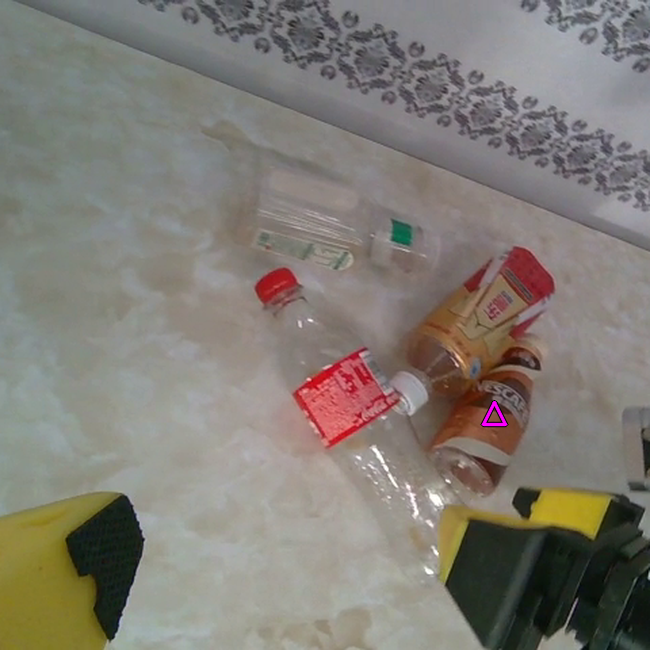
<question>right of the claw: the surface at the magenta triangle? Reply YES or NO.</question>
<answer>YES</answer>
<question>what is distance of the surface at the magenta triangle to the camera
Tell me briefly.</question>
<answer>39.6cm.</answer>
